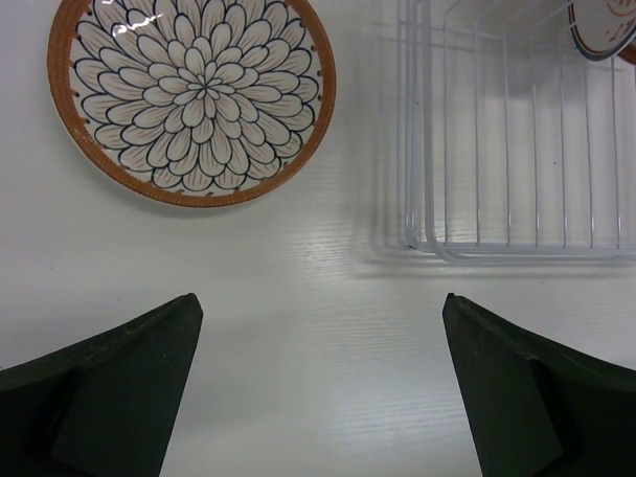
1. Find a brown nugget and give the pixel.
not in the image
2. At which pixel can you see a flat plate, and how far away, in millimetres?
column 191, row 98, 324 millimetres
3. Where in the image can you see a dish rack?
column 544, row 250
